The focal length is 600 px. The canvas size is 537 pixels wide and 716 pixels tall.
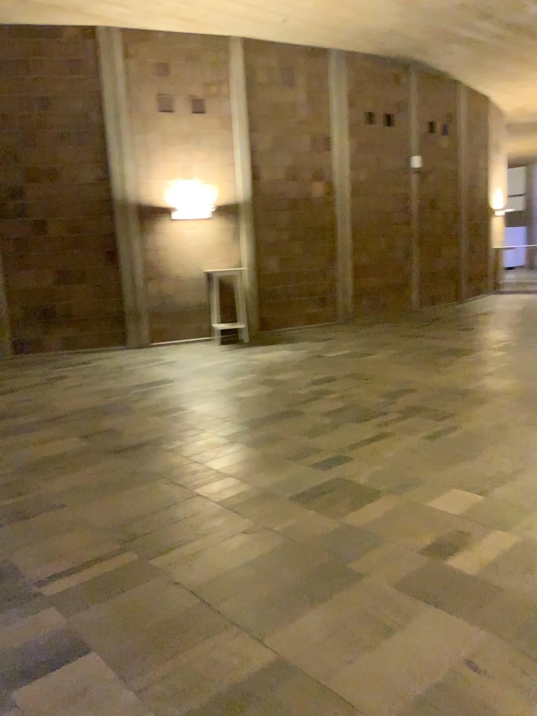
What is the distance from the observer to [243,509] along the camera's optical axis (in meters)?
3.21

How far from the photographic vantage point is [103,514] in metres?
3.23

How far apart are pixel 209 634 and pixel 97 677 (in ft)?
1.32

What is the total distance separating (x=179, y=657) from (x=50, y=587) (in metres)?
0.78

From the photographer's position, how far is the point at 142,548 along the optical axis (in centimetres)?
284

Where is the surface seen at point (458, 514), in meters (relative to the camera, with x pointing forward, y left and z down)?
(3.01, -0.97, 0.83)

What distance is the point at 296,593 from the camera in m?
2.40

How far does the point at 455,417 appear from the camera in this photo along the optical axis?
4.66 m

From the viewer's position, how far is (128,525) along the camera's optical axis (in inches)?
121

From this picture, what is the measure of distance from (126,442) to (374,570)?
249 cm

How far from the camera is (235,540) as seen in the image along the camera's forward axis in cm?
288

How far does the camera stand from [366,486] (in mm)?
3424

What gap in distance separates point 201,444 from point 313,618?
222 cm

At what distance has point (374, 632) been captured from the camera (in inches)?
83.7

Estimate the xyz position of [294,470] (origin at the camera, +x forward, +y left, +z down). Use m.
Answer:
(3.75, -0.17, 0.75)

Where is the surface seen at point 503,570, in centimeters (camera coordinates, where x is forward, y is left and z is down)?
(248, -98, 92)
